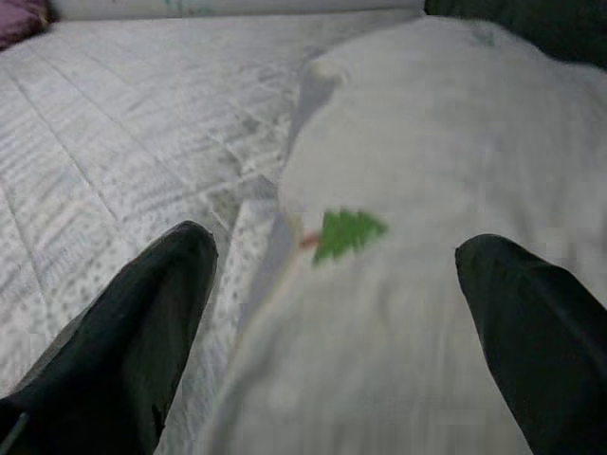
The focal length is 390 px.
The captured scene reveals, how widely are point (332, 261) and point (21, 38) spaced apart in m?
1.416

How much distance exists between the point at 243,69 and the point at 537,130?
29.15 inches

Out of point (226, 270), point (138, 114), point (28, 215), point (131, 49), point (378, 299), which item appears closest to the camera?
point (378, 299)

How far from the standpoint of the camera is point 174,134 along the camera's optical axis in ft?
2.106

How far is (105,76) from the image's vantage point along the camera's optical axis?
2.920 ft

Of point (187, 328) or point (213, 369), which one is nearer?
point (187, 328)

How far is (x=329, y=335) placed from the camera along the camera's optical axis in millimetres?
206

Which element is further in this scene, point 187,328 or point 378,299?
point 378,299

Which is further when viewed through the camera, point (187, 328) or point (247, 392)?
point (247, 392)

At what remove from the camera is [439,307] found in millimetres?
191

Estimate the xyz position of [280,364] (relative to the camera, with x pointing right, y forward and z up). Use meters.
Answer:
(-0.013, 0.211, -0.076)

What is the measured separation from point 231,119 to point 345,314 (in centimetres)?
54.2

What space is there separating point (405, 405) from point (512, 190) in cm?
13.0

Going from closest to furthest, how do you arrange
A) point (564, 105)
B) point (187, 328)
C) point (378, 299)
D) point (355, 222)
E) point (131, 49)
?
point (187, 328)
point (378, 299)
point (355, 222)
point (564, 105)
point (131, 49)

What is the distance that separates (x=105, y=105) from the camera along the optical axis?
2.463 ft

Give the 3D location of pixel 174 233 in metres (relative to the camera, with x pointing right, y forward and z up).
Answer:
(-0.031, 0.092, -0.002)

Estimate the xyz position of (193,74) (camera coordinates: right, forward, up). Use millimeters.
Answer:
(-248, 863, 338)

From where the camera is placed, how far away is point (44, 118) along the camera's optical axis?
2.374ft

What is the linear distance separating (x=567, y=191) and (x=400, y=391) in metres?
0.143

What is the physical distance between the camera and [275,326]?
0.220 m

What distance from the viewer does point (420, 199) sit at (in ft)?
0.742

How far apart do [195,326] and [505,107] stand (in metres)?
0.263

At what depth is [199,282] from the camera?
9.2 cm
